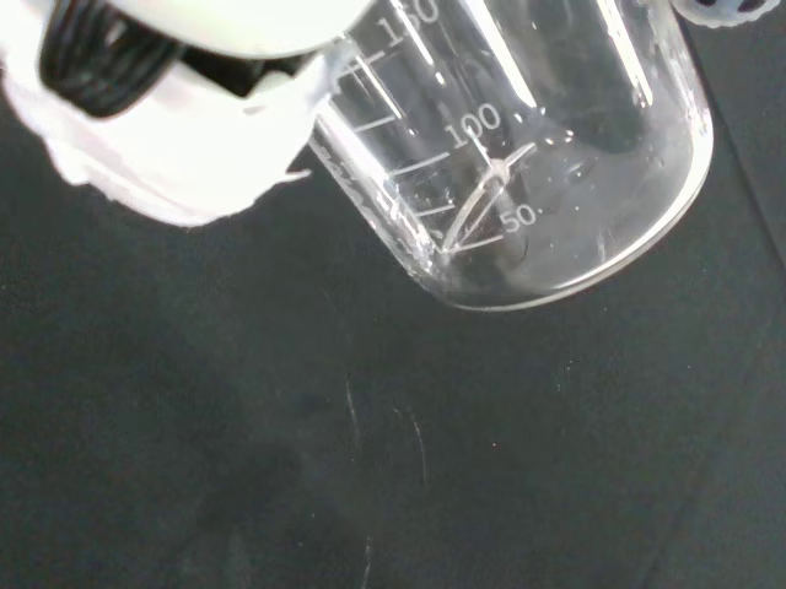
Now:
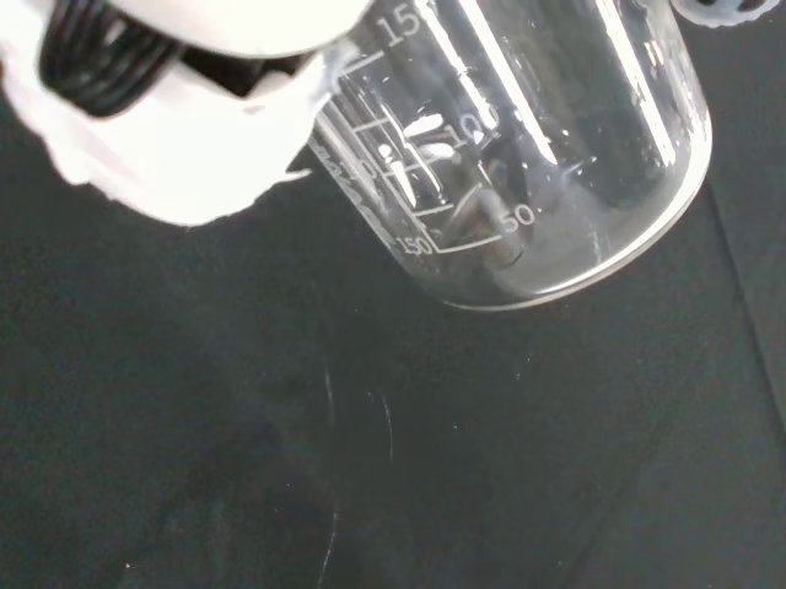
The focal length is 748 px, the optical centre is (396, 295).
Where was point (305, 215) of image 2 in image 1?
[313, 218]
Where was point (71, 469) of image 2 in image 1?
[67, 505]
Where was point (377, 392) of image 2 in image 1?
[405, 408]
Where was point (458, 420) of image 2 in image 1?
[497, 436]
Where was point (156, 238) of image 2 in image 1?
[150, 247]
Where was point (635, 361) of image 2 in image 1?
[685, 366]
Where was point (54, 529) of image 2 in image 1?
[51, 574]
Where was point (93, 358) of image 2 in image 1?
[87, 381]
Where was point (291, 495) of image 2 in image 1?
[317, 526]
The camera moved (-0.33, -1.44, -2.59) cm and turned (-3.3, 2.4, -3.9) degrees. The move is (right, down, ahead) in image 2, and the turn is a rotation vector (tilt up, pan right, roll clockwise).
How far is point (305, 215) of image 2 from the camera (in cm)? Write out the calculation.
In image 1: (313, 218)
Lens distortion: small
Corrected for the turn = (313, 218) rotated by (3.3, -2.4, 3.9) degrees = (287, 167)
Disparity in y = 167 - 215 = -48 px
Pixels from centre = 167 - 295 = -128 px
Depth = (focal length × move down - pixels from centre × move ahead) / disparity = (748 × (-1.44) - (-128) × (-2.59)) / (-48) = (-1077.12 - 331.52) / (-48) = -1408.64 / (-48) = 29.3 cm
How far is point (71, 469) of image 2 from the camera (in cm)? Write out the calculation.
In image 1: (67, 505)
Lens distortion: small
Corrected for the turn = (67, 505) rotated by (3.3, -2.4, 3.9) degrees = (21, 439)
Disparity in x = 21 - 71 = -50 px
Pixels from centre = 21 - 396 = -375 px
Depth = (focal length × move right - pixels from centre × move ahead) / disparity = (748 × (-0.33) - (-375) × (-2.59)) / (-50) = (-246.84 - 971.25) / (-50) = -1218.09 / (-50) = 24.4 cm
